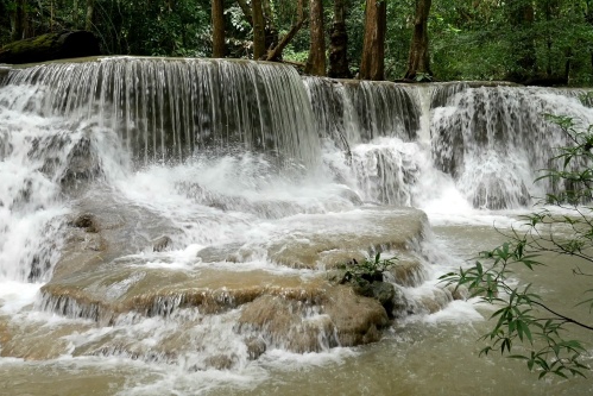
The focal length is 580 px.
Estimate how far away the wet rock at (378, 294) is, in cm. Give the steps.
Edges: (352, 284), (393, 315)
Real span ~ 39.0 cm
Span in pixels = sqrt((393 - 352)**2 + (315 - 284)**2) = 51 px
Distance from the camera = focal length * real span / span in pixels = 580 * 39.0 / 51 = 443.5 cm
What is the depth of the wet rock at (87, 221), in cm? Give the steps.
Edges: (73, 220), (99, 229)
Real span ~ 29.8 cm
Span in pixels = sqrt((99 - 73)**2 + (229 - 220)**2) = 28 px
Distance from the camera = focal length * real span / span in pixels = 580 * 29.8 / 28 = 617.3 cm
